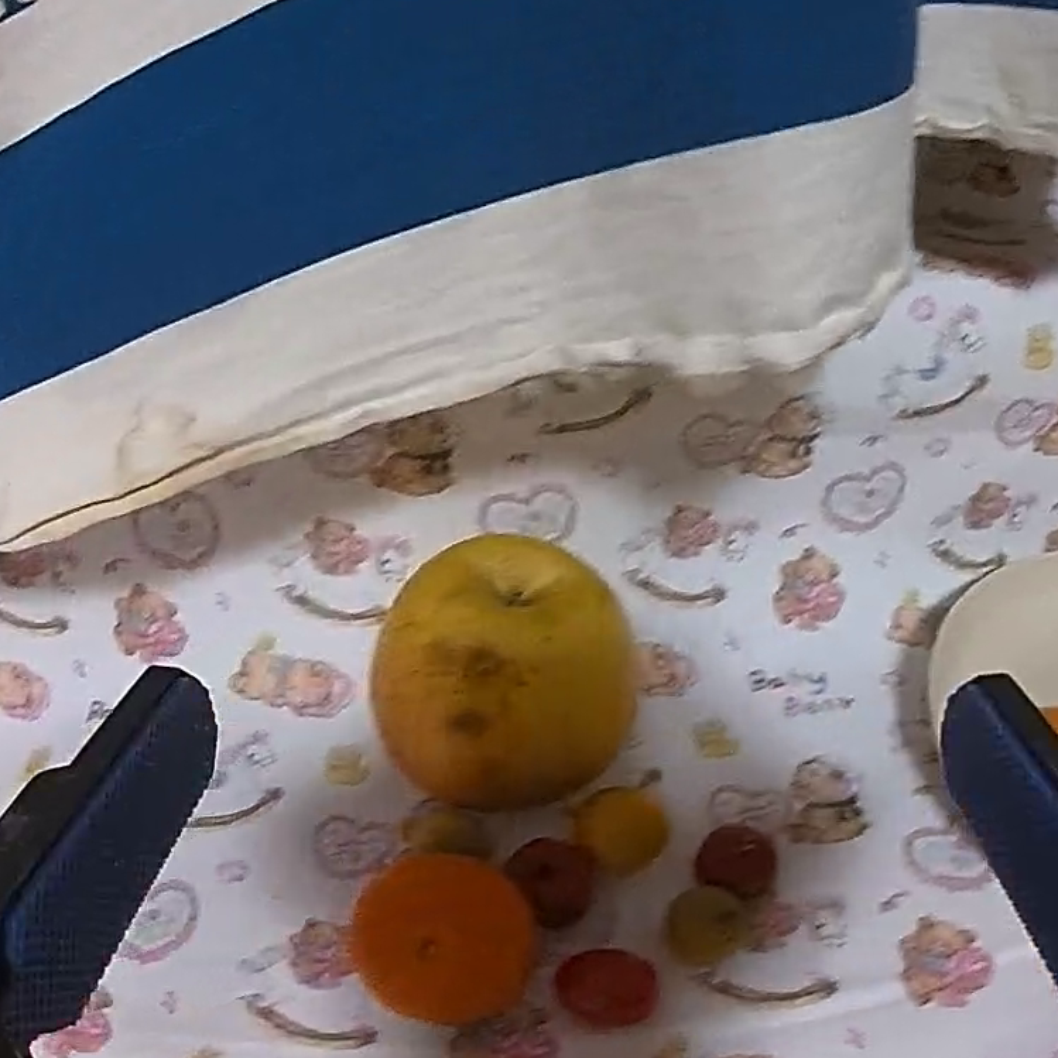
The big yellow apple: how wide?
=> 8.1 centimetres.
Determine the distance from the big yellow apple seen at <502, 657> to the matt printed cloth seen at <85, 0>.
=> 21.1 centimetres.
